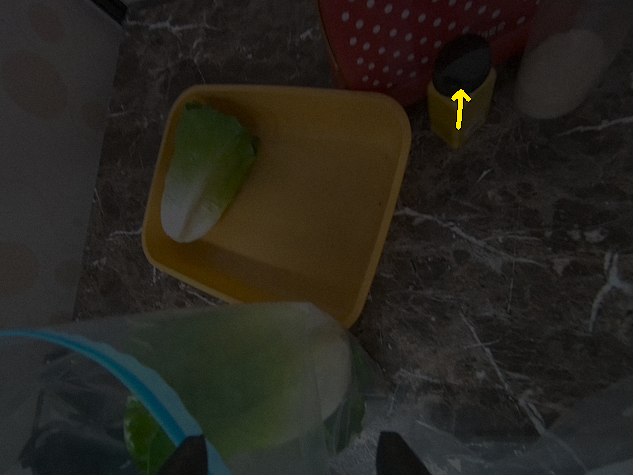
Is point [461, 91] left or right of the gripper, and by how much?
That's 6 in to the right.
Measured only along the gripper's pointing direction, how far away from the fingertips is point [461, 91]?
About 9 in.
